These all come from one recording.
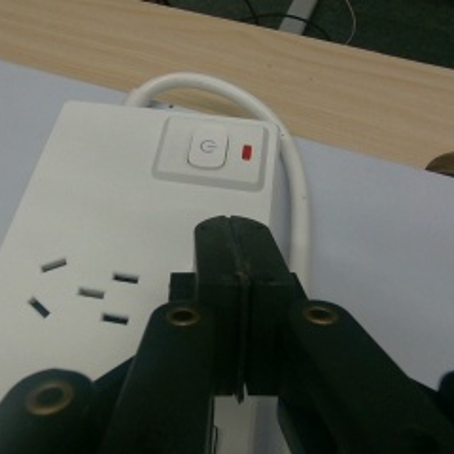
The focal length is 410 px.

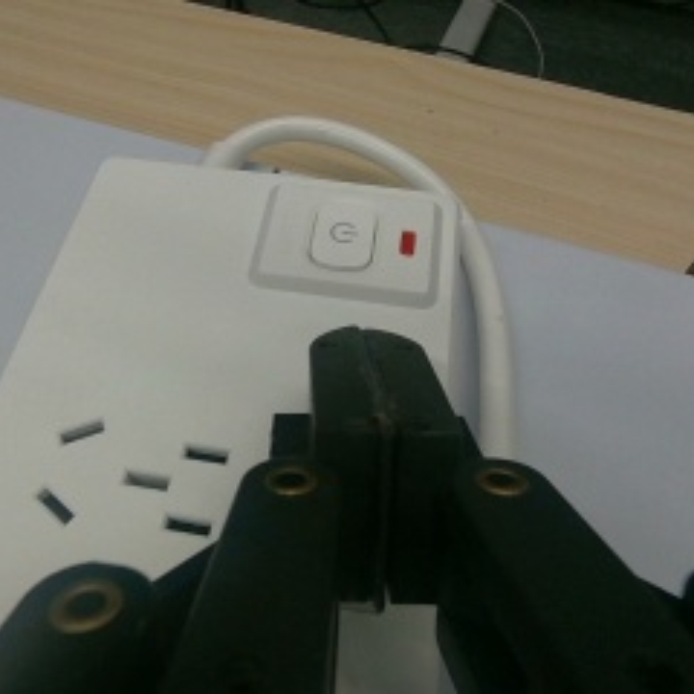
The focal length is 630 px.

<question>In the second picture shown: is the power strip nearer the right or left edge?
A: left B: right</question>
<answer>A</answer>
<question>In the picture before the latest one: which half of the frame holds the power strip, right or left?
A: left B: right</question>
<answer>A</answer>
